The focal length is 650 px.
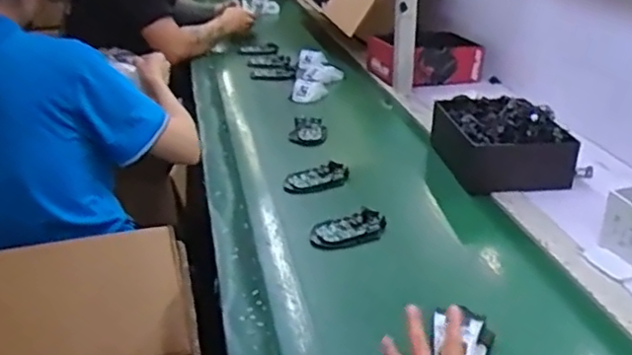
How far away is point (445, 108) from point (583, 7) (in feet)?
1.785

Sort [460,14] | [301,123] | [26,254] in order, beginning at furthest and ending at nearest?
[460,14]
[301,123]
[26,254]

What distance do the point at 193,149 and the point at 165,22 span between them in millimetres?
716

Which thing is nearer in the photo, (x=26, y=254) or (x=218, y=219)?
(x=26, y=254)

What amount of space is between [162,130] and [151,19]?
72.9cm

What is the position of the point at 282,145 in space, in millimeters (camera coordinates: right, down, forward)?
(-70, -68, 1388)

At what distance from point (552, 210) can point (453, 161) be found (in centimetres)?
17.3

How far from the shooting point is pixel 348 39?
1.704m

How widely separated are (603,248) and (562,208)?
129 millimetres

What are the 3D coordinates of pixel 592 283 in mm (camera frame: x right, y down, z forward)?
(355, 136, 839)

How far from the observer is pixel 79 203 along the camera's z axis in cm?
95.9

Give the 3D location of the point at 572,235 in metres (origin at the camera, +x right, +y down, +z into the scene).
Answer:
(0.365, 0.082, 0.931)

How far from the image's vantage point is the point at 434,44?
1545 mm

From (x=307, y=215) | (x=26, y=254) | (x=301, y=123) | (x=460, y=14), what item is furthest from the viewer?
(x=460, y=14)

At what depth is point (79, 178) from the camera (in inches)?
36.59

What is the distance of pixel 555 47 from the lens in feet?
5.119

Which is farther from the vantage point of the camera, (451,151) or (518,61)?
(518,61)

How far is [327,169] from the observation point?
1.110 m

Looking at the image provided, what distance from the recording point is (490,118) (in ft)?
3.734

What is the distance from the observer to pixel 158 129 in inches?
41.39

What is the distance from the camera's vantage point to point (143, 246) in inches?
33.82

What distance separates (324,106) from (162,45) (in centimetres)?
50.6

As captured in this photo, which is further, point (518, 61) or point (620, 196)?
point (518, 61)
